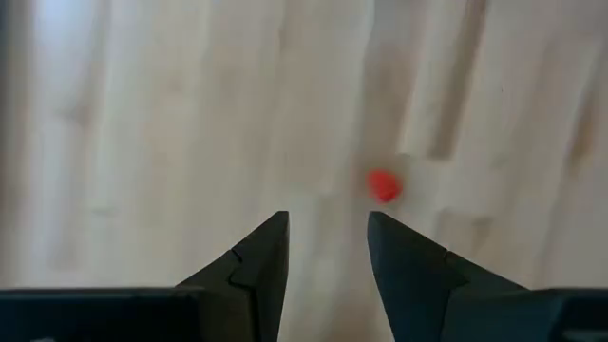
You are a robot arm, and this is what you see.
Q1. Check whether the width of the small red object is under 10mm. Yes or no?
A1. no

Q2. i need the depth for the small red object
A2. 256mm

